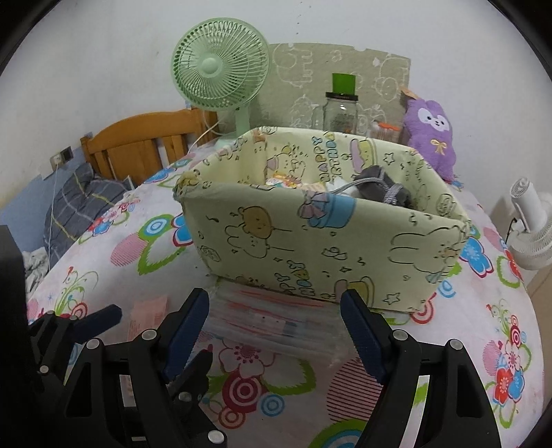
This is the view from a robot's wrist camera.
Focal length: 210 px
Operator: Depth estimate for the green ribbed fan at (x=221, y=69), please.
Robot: 29.6 cm
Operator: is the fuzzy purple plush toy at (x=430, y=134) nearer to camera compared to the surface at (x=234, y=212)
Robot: No
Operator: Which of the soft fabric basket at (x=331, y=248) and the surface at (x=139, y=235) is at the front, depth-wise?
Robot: The soft fabric basket at (x=331, y=248)
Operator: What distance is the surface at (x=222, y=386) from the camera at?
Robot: 11.7 cm
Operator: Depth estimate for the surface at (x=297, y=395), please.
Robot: 11.1 cm
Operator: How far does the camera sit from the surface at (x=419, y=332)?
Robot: 13.4 cm
